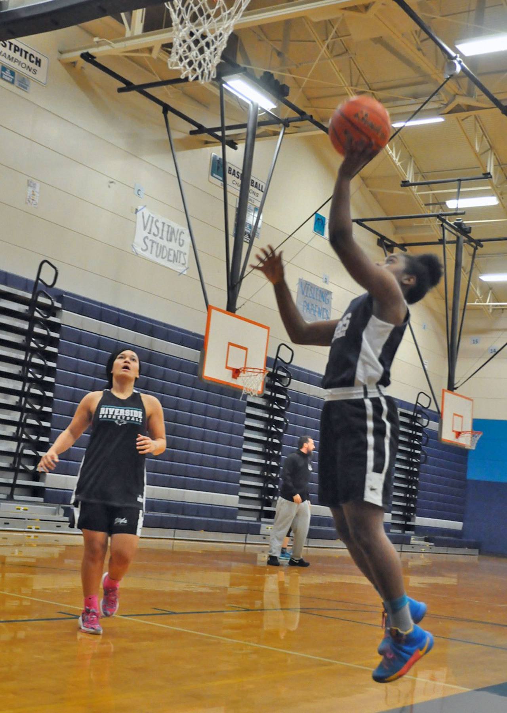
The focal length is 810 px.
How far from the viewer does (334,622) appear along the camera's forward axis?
5941 millimetres

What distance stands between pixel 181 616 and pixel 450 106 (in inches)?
415

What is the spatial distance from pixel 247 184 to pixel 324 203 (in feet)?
8.87

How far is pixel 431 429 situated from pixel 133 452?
16.2 metres

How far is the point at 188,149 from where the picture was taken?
1304 cm

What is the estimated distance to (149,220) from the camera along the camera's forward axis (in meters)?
12.2

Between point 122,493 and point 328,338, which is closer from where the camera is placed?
point 328,338

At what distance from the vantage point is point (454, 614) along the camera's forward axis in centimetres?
741

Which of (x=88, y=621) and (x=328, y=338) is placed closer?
(x=328, y=338)

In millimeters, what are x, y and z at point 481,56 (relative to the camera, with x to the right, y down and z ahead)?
(3963, -5224, 14117)

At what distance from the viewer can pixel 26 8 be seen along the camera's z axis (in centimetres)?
532

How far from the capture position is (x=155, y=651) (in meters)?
4.18

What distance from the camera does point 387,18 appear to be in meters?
11.9

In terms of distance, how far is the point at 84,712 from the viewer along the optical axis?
290 centimetres

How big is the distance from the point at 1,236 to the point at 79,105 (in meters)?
2.42

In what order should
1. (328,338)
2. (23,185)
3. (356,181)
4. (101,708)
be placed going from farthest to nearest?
(356,181)
(23,185)
(328,338)
(101,708)

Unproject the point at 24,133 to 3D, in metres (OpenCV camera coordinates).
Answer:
(-2.91, -2.84, 10.33)

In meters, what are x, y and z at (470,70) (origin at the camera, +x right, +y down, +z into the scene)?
(3.30, -4.36, 12.37)

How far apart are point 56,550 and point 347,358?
250 inches

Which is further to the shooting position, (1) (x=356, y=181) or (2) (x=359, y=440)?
(1) (x=356, y=181)

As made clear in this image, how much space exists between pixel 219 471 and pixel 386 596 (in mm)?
10188

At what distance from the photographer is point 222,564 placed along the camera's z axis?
32.3 ft

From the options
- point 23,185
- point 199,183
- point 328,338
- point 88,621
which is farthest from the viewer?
point 199,183
